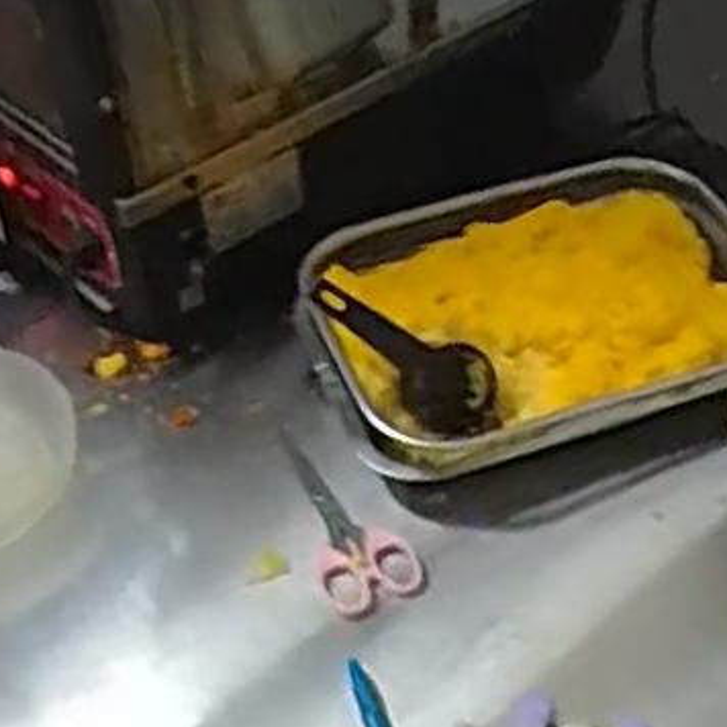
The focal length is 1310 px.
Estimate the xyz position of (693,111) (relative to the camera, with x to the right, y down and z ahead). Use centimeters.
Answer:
(32.4, -24.8, 127.5)

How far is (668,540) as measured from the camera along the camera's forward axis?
754mm

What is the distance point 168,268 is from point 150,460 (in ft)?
0.424

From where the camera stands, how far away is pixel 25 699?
0.747m

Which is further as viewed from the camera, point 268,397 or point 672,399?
point 268,397

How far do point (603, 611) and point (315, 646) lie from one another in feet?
0.552

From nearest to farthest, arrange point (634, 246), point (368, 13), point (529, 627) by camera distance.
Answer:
point (529, 627), point (634, 246), point (368, 13)

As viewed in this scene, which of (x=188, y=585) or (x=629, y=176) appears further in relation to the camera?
(x=629, y=176)

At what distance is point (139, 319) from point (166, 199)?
5.19 inches

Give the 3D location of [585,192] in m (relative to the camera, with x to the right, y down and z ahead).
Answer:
(0.154, -0.119, 0.906)

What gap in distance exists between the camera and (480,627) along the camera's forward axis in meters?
0.729

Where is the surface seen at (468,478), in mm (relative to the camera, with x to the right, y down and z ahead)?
(62, 67, 764)

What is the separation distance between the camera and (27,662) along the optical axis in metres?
0.752

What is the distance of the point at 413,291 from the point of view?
2.782 feet

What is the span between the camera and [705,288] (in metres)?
0.833

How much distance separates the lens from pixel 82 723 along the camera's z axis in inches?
29.16

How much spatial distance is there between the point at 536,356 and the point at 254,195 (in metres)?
0.225

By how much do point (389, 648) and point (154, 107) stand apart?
47.7 cm

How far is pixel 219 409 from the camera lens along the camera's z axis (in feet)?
2.815

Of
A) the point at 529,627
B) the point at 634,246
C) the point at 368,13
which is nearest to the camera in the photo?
the point at 529,627

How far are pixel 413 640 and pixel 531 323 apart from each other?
0.209 meters

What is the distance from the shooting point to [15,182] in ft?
2.990
